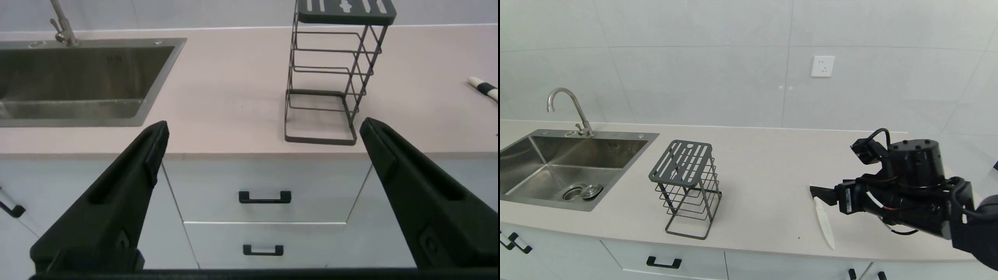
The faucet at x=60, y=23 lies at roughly 741 mm from the camera.
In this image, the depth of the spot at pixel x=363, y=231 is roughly 604 mm.
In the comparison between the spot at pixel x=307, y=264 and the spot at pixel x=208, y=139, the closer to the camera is the spot at pixel x=208, y=139.
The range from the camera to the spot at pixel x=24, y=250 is 708 mm.
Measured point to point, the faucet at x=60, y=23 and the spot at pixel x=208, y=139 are 663 mm apart.
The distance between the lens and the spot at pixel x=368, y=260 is 716 mm.
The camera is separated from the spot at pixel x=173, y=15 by 842 mm.
